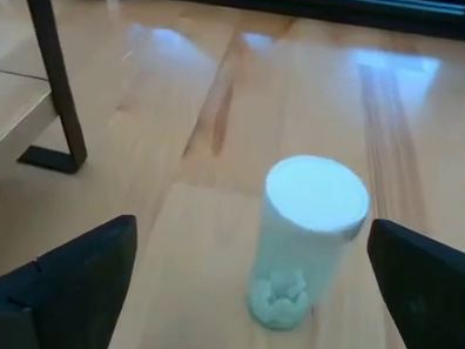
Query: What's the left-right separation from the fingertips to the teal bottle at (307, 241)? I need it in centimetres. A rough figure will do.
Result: right by 1
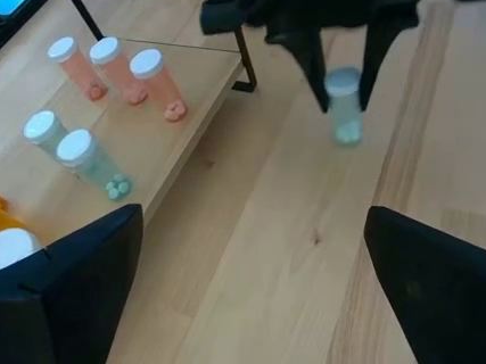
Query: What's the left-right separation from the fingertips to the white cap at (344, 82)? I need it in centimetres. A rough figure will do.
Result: right by 8
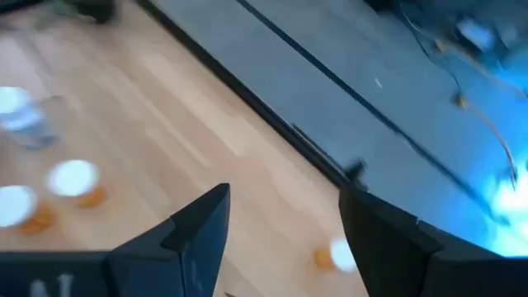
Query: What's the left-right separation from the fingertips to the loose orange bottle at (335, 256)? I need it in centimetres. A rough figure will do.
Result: right by 10
